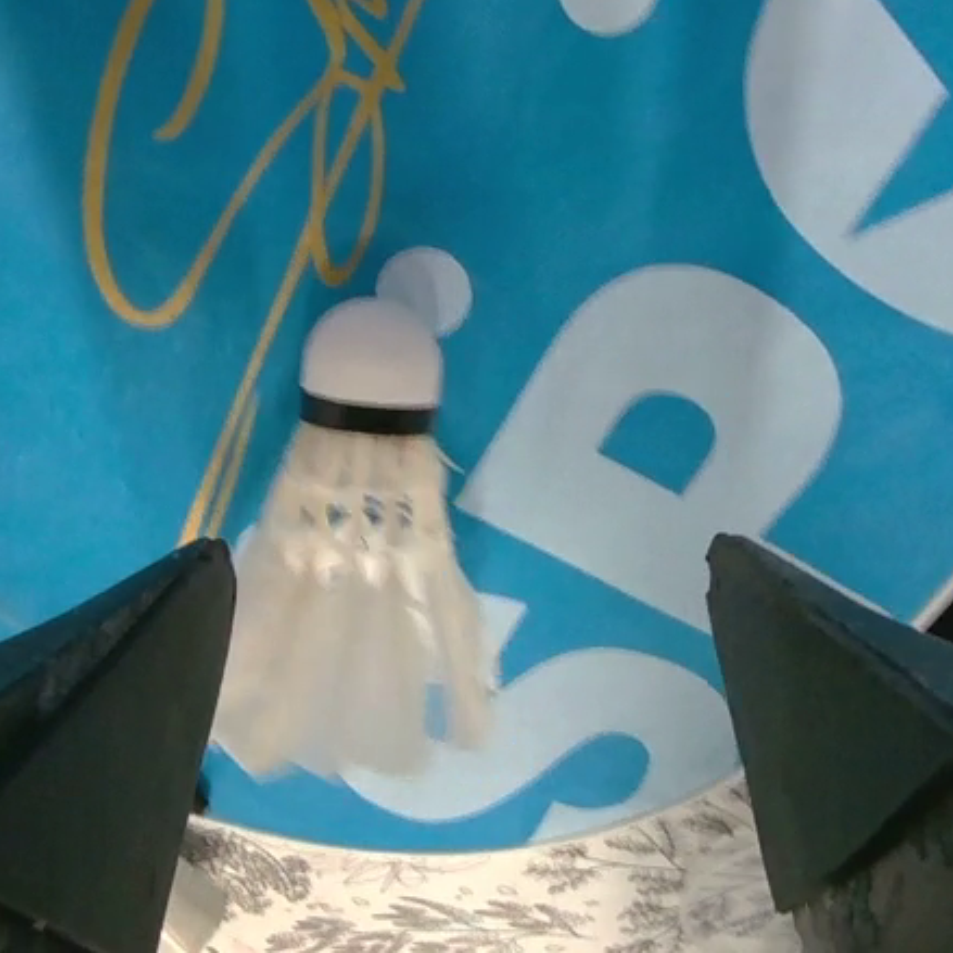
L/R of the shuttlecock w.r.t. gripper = left
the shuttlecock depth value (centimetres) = 18
